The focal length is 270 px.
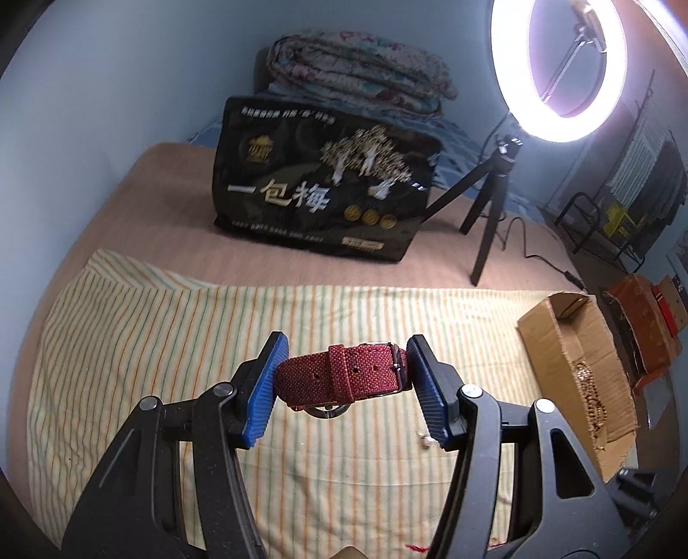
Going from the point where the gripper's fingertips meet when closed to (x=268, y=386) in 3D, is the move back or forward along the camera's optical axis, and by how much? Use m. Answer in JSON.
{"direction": "back", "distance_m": 0.043}

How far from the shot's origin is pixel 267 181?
0.259 meters

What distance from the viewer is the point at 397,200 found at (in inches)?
10.84

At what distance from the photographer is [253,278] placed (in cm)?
25.6

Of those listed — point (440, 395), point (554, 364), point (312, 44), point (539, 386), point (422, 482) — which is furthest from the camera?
point (312, 44)

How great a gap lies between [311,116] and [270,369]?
23.6cm

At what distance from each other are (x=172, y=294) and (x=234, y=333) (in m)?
0.074

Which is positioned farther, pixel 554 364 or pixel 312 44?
pixel 312 44

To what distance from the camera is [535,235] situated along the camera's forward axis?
510mm

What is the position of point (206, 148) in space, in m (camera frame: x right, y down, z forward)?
(-0.248, -0.220, 0.390)

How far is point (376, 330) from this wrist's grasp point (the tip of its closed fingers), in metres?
0.125

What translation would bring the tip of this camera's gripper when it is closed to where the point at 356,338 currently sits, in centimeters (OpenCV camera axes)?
(1.1, 2.7, 10.8)

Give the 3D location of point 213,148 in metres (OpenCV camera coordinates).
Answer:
(-0.234, -0.218, 0.394)

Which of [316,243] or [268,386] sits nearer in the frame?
[268,386]

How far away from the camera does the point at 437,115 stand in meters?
0.911

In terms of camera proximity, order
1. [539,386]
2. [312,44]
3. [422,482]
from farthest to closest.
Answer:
[312,44]
[539,386]
[422,482]

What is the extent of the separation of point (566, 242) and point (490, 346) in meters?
1.824

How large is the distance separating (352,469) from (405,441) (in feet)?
0.165

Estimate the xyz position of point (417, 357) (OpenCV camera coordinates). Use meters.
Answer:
(0.029, 0.034, 0.098)

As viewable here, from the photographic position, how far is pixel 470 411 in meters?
0.066

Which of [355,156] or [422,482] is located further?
[355,156]

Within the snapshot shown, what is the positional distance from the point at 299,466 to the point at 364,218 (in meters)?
0.243

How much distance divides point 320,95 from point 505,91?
2.773 feet

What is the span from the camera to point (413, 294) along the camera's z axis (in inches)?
11.29

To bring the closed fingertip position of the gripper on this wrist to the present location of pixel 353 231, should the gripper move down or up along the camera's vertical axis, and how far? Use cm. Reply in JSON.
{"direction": "up", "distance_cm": 7.9}

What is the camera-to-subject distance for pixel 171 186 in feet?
1.029

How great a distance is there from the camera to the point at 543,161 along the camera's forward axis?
141.8cm
